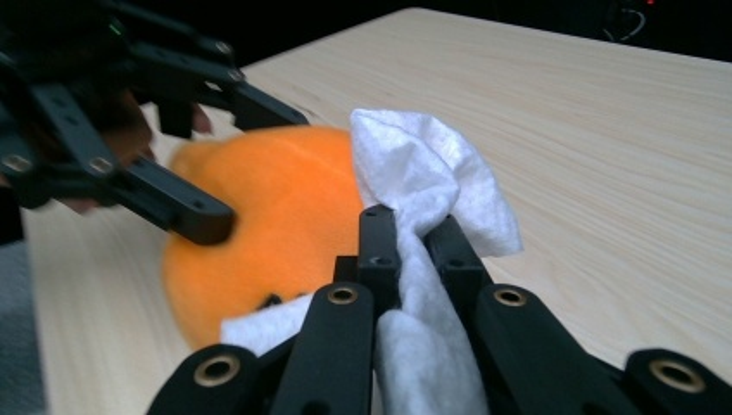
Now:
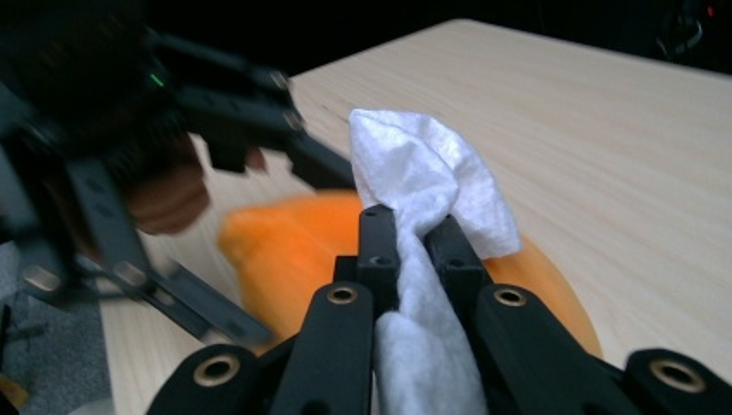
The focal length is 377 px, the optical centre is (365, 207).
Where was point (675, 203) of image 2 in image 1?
[611, 163]
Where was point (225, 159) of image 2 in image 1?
moved
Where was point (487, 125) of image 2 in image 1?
[436, 102]
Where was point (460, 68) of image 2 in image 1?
[410, 51]
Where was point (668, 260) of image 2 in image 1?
[604, 214]
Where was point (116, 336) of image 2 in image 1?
[50, 329]
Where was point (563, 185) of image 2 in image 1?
[507, 153]
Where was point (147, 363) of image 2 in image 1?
[83, 353]
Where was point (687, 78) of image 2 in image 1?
[622, 52]
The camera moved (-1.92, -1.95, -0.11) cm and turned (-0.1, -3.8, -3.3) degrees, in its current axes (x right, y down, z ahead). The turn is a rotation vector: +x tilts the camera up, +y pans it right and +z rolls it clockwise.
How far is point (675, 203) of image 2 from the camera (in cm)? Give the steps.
In image 1: (611, 163)
Lens distortion: small
Without the rotation = (611, 163) rotated by (0.1, 3.8, 3.3) degrees = (651, 176)
Shift in y = 176 - 203 = -27 px
Pixels from centre = 176 - 207 = -31 px
Depth = (focal length * move down - pixels from centre * move ahead) / shift = (377 * (-1.95) - (-31) * (-0.11)) / (-27) = (-735.15 - 3.41) / (-27) = -738.56 / (-27) = 27.4 cm
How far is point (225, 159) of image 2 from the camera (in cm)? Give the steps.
In image 1: it moved, so can't triangulate
Estimated depth ~ 17.0 cm
